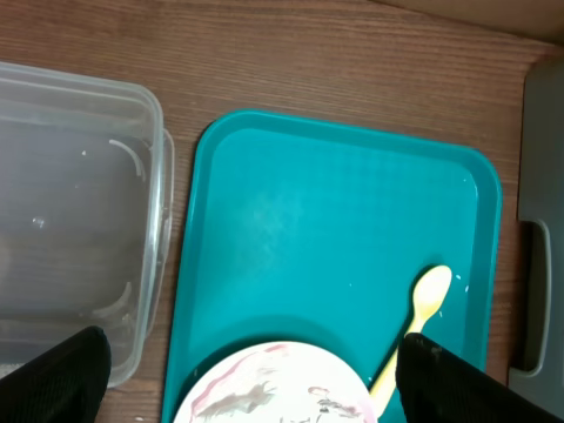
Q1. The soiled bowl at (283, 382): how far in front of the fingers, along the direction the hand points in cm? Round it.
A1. 16

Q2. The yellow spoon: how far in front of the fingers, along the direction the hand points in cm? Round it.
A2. 22

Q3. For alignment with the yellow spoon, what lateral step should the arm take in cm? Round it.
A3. right: 17

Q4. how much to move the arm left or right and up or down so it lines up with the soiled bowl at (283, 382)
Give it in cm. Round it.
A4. right: 3 / down: 20

